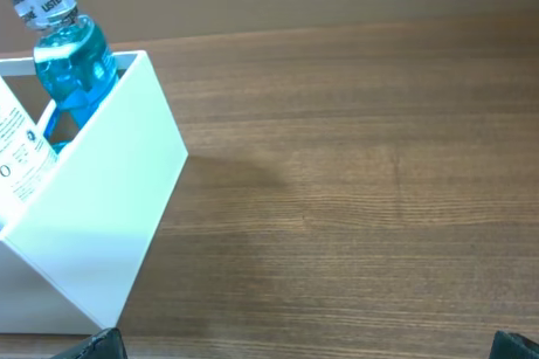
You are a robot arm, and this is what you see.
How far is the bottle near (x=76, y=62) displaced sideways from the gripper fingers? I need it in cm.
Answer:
14.8 cm to the left
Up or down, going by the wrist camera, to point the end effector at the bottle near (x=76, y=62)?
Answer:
up
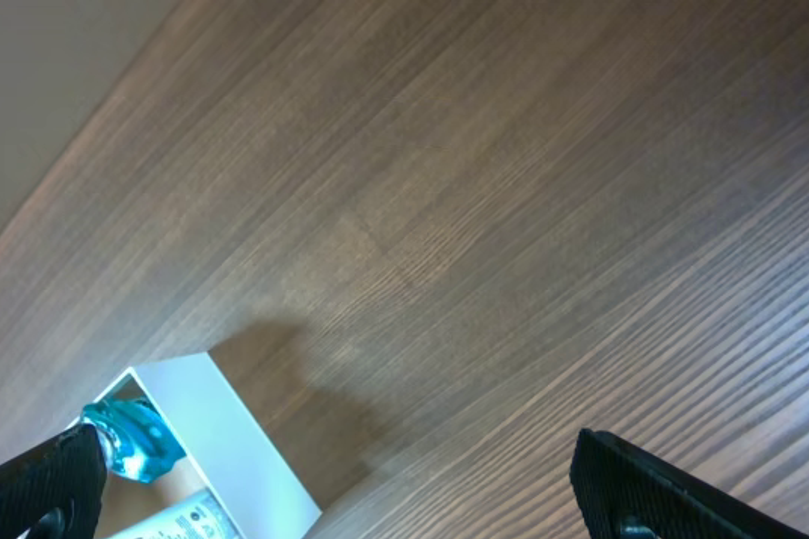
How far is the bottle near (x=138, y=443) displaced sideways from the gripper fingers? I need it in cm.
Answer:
15.1 cm to the left
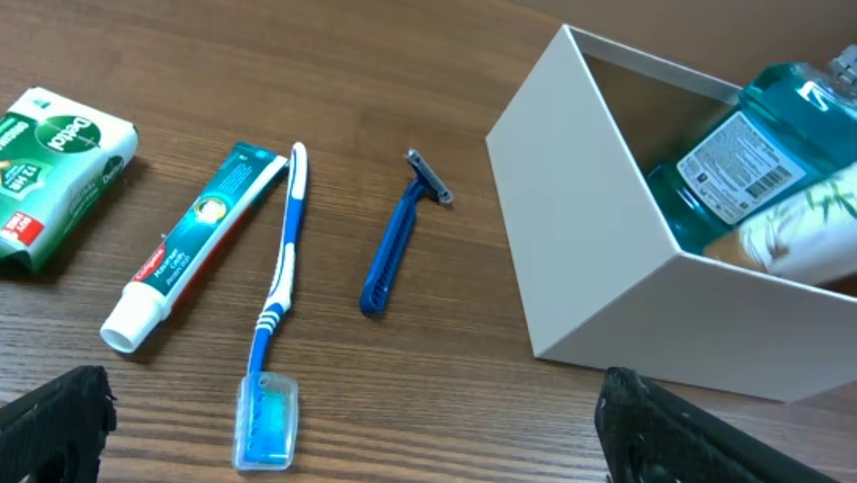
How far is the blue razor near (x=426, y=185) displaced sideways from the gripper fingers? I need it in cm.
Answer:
4.5 cm to the right
